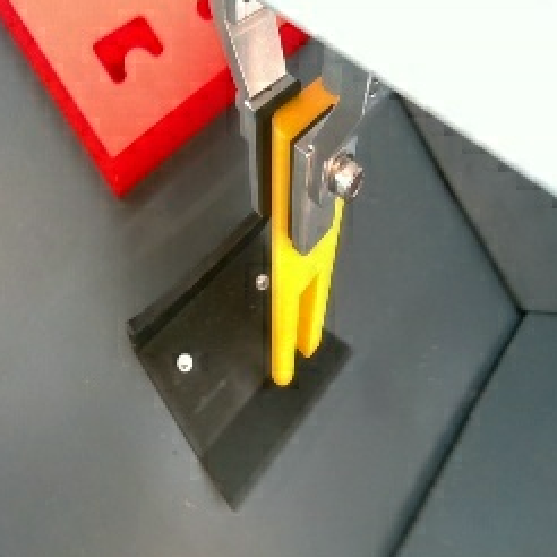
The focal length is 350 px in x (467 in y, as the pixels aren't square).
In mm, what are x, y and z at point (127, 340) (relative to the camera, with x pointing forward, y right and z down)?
(249, -107, 33)

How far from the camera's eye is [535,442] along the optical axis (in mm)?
303

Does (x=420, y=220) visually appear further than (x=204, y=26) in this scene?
Yes

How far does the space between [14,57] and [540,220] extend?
1.568ft

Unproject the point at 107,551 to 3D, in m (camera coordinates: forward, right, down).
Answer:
(0.222, -0.109, 0.131)

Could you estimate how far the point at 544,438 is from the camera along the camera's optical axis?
0.997ft

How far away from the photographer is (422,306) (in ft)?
1.130

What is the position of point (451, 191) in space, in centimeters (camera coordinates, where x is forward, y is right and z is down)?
(38.6, 18.9, -7.1)

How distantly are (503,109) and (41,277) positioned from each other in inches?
10.59

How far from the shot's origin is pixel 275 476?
10.50 inches

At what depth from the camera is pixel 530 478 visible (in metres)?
0.288

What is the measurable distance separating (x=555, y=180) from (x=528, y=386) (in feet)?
1.121

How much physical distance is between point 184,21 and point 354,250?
7.83 inches

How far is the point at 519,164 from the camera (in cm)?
6.3

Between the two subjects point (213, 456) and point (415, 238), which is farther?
point (415, 238)

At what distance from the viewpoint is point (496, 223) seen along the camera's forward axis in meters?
0.371

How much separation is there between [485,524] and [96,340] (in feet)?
1.027

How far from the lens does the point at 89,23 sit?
232 millimetres

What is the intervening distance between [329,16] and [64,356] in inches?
9.35

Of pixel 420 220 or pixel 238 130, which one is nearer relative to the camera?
pixel 238 130

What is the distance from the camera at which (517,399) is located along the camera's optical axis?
0.328m

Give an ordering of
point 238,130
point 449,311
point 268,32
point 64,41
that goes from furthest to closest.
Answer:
point 449,311
point 238,130
point 64,41
point 268,32

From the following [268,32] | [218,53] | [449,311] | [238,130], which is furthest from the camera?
[449,311]
